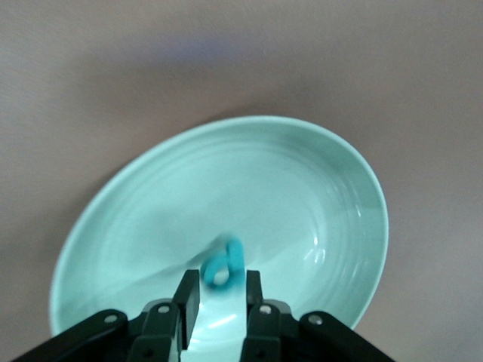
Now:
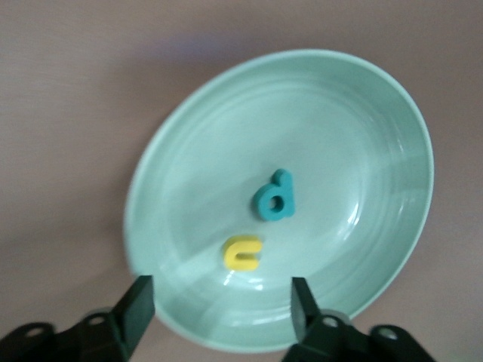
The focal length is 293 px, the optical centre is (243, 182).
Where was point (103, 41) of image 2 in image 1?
[24, 105]
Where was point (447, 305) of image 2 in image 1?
[407, 343]
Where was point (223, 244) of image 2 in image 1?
hidden
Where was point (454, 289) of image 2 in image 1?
[414, 328]
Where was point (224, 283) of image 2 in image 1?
hidden
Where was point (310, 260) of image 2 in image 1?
hidden
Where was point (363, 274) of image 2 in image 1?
hidden
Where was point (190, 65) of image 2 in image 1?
[128, 127]
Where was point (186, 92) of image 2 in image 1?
[124, 155]
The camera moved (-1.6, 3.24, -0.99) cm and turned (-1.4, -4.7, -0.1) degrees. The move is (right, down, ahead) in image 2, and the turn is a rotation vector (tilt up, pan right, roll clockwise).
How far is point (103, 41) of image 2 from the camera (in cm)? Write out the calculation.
In image 1: (24, 105)
Lens distortion: small
Corrected for the turn = (24, 105) rotated by (1.4, 4.7, 0.1) degrees = (58, 101)
Disparity in y = 101 − 41 = 60 px
Pixels from centre = 101 − 182 = -81 px
Depth = (focal length × move down − pixels from centre × move ahead) ÷ disparity = (293 × 3.24 − (-81) × (-0.99)) ÷ 60 = (949.32 − 80.19) ÷ 60 = 869.13 ÷ 60 = 14.5 cm
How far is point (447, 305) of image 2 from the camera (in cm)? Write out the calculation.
In image 1: (407, 343)
Lens distortion: small
Corrected for the turn = (407, 343) rotated by (1.4, 4.7, 0.1) degrees = (437, 342)
Disparity in y = 342 − 305 = 37 px
Pixels from centre = 342 − 182 = 160 px
Depth = (focal length × move down − pixels from centre × move ahead) ÷ disparity = (293 × 3.24 − 160 × (-0.99)) ÷ 37 = (949.32 − (-158.4)) ÷ 37 = 1107.72 ÷ 37 = 29.9 cm
